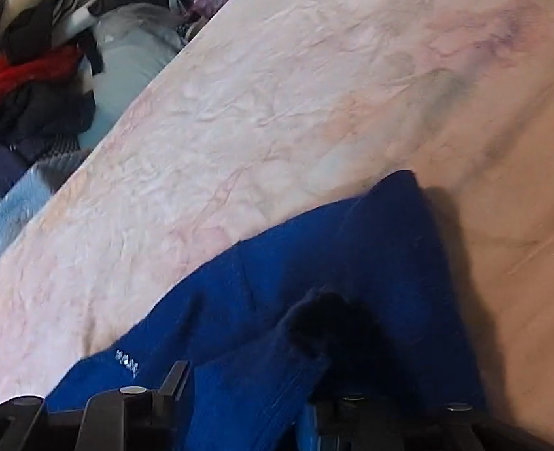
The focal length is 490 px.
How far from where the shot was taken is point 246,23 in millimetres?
433

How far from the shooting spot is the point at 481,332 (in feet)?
0.42

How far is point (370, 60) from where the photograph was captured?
0.25 m

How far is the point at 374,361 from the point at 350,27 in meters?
0.23

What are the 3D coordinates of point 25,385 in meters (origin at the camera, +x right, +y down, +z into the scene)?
(-0.195, 0.124, 0.329)

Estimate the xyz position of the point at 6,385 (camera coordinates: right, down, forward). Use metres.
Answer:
(-0.233, 0.137, 0.358)

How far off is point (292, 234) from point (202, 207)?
103 mm

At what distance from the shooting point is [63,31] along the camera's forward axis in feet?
5.21

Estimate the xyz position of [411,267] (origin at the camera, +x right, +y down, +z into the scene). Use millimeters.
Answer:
(40, 12, 139)

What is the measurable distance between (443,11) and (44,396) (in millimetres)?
346

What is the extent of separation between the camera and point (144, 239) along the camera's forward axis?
323 mm

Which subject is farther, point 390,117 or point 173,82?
point 173,82

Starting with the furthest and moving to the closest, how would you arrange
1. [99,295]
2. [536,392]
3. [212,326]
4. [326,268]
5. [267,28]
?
[267,28] → [99,295] → [212,326] → [326,268] → [536,392]

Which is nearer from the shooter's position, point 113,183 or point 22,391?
point 22,391

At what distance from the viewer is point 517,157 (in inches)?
6.03

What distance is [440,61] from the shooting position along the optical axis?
0.21 m

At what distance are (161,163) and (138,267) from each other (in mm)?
106

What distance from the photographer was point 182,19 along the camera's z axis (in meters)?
1.72

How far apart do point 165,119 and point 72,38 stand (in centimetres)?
149.8

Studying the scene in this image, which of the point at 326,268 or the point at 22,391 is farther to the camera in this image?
the point at 22,391

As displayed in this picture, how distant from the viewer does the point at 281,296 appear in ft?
0.57

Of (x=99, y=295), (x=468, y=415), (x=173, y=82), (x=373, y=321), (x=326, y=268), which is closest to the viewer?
(x=468, y=415)

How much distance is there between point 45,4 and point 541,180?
6.469 feet
